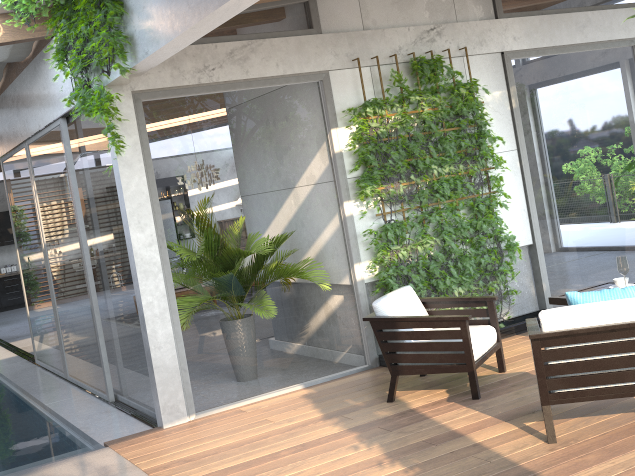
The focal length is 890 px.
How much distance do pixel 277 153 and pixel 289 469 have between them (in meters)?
2.98

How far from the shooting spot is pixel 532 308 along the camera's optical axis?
8897mm

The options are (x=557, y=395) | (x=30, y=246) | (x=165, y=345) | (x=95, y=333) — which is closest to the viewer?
(x=557, y=395)

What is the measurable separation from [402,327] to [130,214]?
226 cm

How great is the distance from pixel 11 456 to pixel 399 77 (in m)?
4.58

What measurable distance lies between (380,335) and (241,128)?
212 centimetres

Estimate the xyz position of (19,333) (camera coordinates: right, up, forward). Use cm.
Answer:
(-521, -167, 1538)

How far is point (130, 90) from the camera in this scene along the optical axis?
6.89 metres

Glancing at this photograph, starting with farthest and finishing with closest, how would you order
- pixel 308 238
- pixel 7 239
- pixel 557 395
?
pixel 7 239 → pixel 308 238 → pixel 557 395

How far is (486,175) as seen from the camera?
842cm

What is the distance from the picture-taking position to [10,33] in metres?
7.70

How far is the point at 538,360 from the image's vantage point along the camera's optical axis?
5148mm

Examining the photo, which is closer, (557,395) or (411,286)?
(557,395)

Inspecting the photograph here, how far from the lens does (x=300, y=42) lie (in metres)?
7.62

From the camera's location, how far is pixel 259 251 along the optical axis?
24.4ft

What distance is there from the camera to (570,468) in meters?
4.75

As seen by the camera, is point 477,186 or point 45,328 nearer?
point 477,186

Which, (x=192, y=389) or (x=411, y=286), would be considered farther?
(x=411, y=286)

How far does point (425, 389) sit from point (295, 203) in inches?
75.7

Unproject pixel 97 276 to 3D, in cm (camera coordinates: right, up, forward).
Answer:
(-208, -36, 834)

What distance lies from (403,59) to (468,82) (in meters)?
0.69

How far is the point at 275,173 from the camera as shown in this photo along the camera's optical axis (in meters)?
7.53

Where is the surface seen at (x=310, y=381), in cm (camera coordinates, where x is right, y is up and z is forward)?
(-6, -122, 764)
